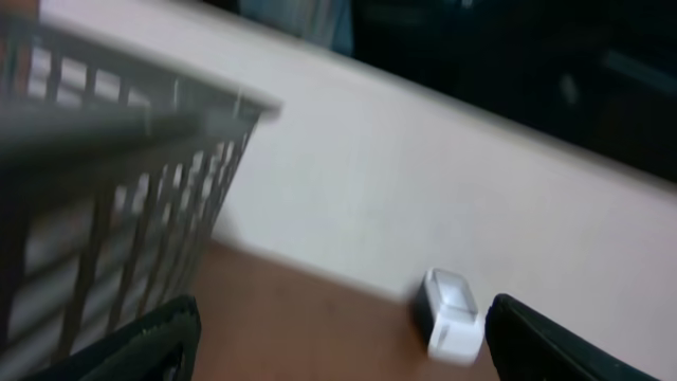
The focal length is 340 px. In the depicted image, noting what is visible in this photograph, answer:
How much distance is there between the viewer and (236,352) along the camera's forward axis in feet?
1.317

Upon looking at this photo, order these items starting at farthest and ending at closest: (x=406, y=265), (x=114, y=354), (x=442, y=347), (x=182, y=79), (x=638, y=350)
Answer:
(x=638, y=350)
(x=406, y=265)
(x=442, y=347)
(x=182, y=79)
(x=114, y=354)

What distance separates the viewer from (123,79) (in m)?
0.341

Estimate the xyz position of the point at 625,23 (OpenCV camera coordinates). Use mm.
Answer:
(467, -274, 558)

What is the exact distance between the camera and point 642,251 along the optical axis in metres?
0.650

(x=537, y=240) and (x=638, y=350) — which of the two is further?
(x=638, y=350)

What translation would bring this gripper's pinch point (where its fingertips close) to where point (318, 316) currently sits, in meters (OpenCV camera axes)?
(-0.033, 0.162, 0.438)

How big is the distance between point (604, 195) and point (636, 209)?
0.226ft

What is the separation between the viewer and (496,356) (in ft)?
0.294

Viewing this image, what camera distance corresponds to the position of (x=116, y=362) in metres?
0.063

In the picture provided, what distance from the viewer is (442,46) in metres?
0.567

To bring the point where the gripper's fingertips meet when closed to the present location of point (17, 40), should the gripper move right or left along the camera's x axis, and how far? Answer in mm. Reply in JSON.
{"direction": "left", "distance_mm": 311}

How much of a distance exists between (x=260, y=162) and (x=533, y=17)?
51.7cm

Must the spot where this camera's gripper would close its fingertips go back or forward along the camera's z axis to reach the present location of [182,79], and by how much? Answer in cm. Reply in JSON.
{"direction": "forward", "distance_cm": 24.9}

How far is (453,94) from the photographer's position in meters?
0.586

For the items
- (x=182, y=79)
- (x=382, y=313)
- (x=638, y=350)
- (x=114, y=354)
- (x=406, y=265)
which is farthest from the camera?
(x=638, y=350)

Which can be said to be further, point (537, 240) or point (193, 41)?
point (537, 240)

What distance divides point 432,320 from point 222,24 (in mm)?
583

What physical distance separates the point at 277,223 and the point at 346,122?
8.83 inches

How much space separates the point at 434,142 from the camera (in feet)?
1.976

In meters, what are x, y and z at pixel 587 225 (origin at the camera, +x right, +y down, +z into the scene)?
(0.462, 0.065, 0.638)

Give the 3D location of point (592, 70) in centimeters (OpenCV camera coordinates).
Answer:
(42.6, -20.4, 57.5)

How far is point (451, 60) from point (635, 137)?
0.359m

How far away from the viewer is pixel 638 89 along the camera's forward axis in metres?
0.582

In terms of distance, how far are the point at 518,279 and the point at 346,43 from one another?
545 mm

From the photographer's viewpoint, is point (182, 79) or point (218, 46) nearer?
point (182, 79)

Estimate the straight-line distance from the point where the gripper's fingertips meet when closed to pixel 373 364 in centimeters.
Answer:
43.0
